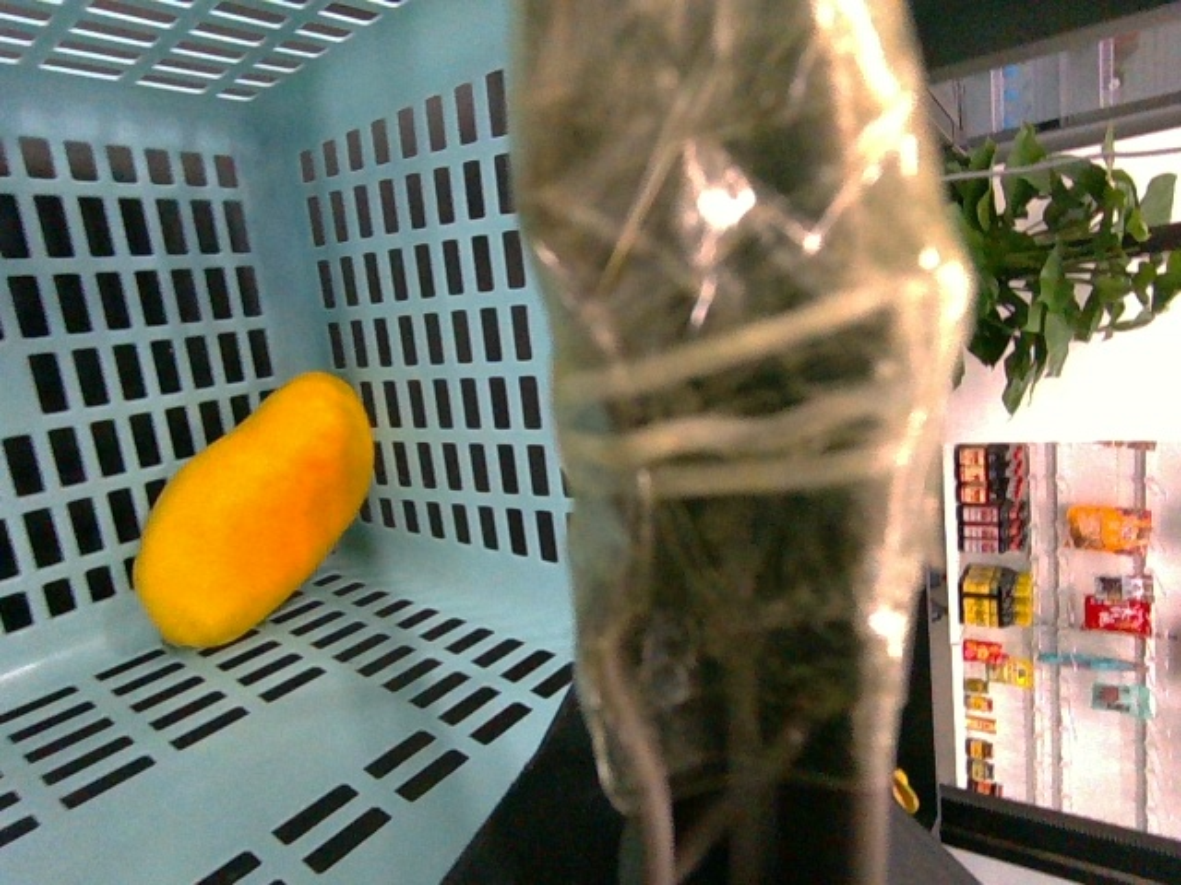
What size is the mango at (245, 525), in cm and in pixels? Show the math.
Real span ≈ 10.9 cm
Endpoints: (145, 607), (370, 424)
Apparent span = sqrt((370 - 145)^2 + (607 - 424)^2) = 290 px
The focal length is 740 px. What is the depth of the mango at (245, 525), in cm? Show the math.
Depth = focal length * real span / apparent span = 740 * 10.9 / 290 = 27.8 cm
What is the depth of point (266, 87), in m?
0.289
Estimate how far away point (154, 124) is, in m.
0.287
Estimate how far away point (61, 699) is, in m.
0.262
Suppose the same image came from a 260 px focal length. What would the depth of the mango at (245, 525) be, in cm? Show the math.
Depth = focal length * real span / apparent span = 260 * 10.9 / 290 = 9.8 cm
